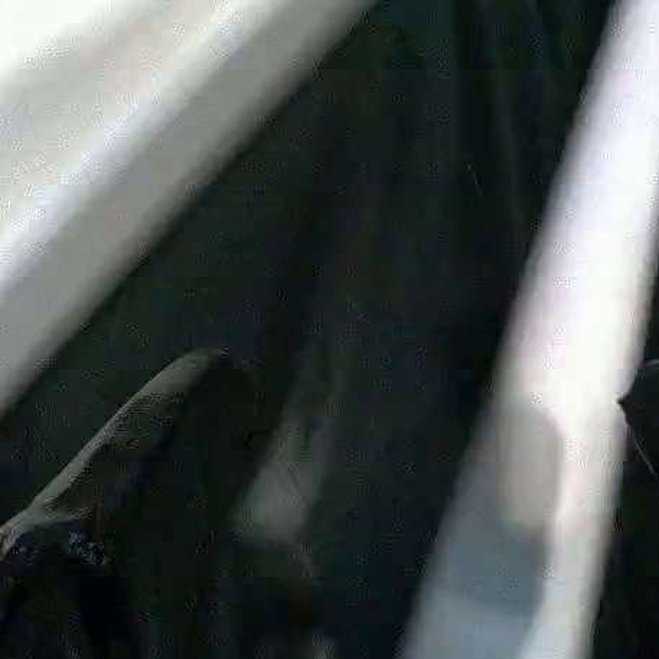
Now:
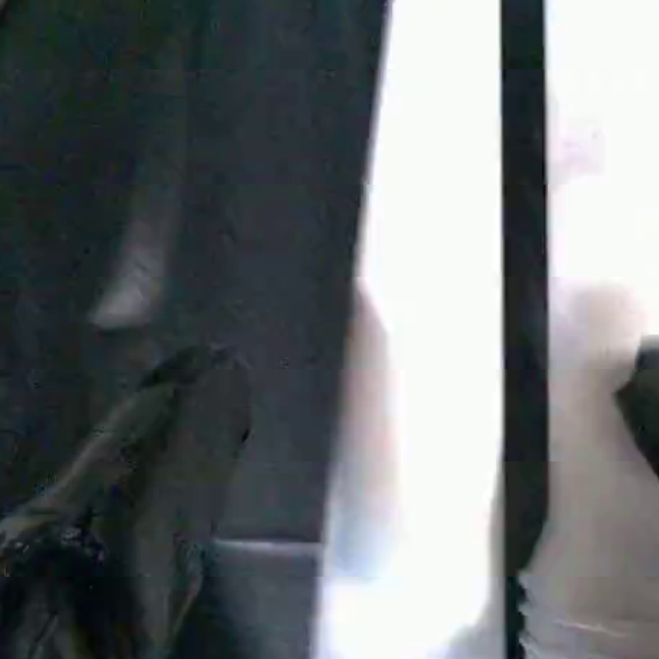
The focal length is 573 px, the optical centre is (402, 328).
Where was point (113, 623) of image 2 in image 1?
on the gripper
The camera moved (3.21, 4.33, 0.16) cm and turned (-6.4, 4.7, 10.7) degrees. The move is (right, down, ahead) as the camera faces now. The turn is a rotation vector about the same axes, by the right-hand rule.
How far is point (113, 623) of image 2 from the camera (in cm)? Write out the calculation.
Match in image 1: it moves with the camera, so can't triangulate
Estimated depth ≈ 5.9 cm
